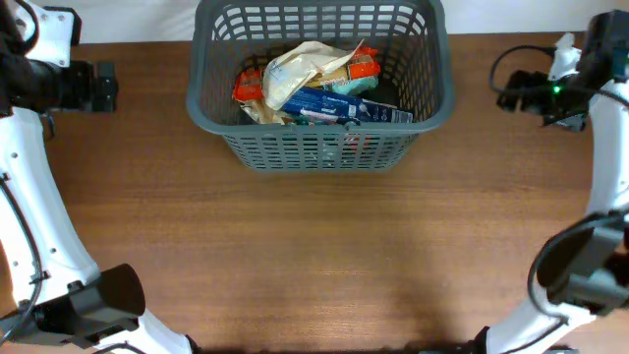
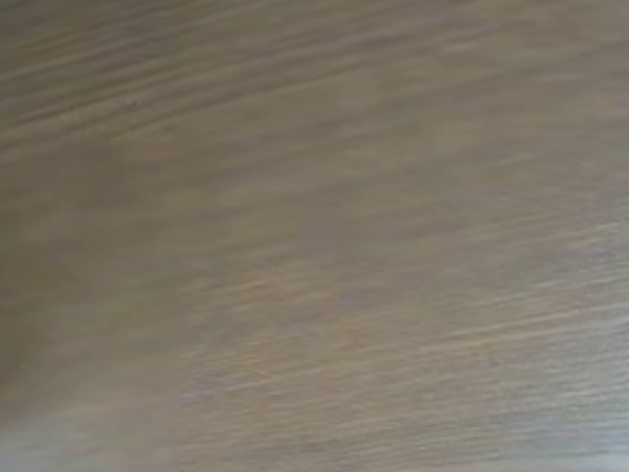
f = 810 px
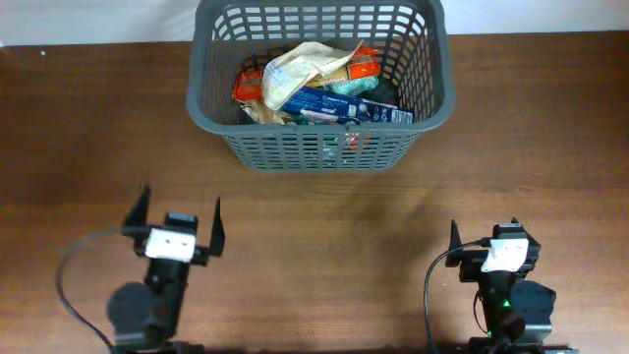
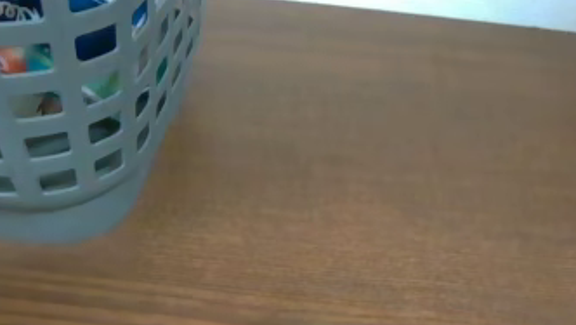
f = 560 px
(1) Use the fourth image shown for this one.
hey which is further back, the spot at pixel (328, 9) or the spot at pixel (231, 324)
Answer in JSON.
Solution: {"value": "spot at pixel (328, 9)"}
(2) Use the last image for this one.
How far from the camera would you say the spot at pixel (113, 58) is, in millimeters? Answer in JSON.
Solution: {"value_mm": 262}
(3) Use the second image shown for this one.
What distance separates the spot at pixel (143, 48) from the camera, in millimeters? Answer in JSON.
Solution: {"value_mm": 302}
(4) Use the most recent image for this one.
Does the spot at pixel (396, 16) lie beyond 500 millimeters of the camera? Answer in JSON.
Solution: {"value": true}
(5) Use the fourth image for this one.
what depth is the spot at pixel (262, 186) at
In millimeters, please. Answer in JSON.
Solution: {"value_mm": 367}
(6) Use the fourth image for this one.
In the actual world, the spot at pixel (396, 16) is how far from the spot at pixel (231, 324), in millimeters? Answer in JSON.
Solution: {"value_mm": 412}
